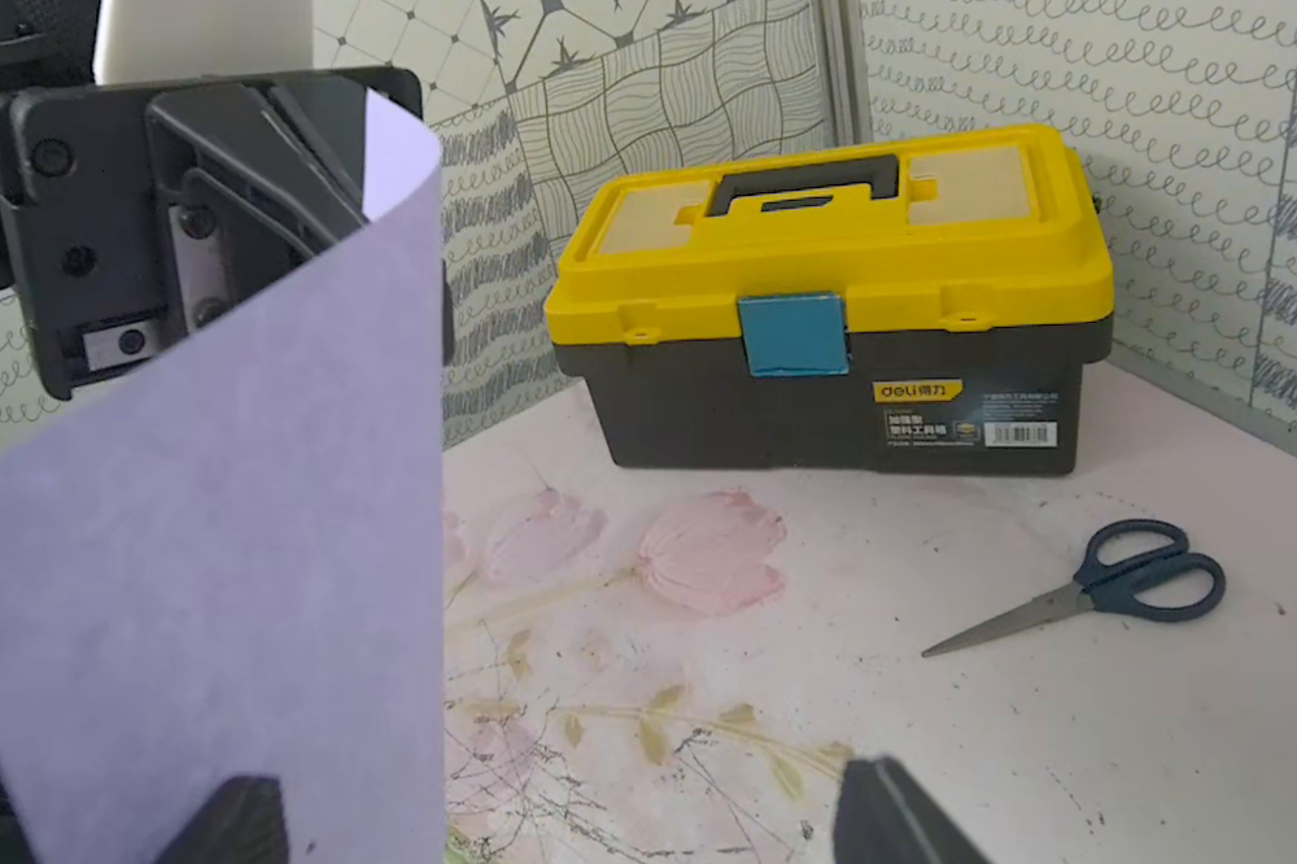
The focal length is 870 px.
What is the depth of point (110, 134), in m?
0.181
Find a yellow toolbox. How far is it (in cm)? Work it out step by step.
Position in the image: (854, 308)
Endpoints: (549, 300), (1113, 300)
Size in the image = 1113 - 549 = 564 px
Real size: about 35.0 cm
Depth = focal length * real size / size in the image = 870 * 35.0 / 564 = 54.0 cm
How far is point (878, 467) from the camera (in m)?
0.627
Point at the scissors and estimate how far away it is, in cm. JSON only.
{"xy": [1113, 583], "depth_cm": 50.4}
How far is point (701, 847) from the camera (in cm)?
45.7
